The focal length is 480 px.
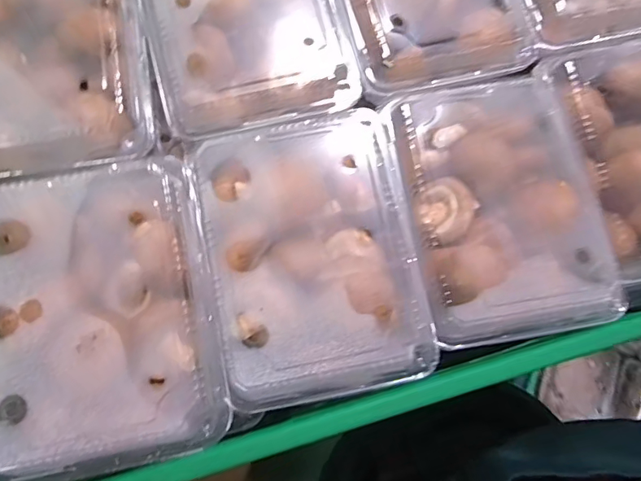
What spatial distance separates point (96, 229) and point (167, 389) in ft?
0.389

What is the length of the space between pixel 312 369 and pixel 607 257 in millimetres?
194

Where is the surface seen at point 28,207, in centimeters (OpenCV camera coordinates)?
(-16.4, -1.8, 26.5)

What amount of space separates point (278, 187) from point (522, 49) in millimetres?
210

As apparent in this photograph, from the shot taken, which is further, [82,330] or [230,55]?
[230,55]

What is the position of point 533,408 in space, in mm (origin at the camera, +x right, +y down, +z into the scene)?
(273, 217, 621)

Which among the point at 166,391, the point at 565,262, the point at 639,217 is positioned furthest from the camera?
the point at 639,217

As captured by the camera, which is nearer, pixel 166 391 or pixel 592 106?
pixel 166 391

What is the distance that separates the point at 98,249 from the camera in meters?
0.301

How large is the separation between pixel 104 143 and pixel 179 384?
157 mm

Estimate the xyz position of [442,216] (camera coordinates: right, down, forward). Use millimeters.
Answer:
(81, -16, 323)

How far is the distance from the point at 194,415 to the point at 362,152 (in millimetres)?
193

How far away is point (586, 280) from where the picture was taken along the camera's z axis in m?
0.293

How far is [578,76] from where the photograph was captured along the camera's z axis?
33.9 cm

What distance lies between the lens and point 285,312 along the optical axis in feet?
0.885

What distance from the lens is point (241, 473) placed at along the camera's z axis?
90.9cm

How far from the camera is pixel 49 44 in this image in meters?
0.340

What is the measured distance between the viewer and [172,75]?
0.302 m

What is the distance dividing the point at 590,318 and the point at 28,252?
0.334m

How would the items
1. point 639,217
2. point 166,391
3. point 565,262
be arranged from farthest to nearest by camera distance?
point 639,217, point 565,262, point 166,391

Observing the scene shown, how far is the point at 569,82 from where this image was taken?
0.343m

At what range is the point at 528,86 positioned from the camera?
34.2 centimetres

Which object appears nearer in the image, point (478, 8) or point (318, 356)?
point (318, 356)
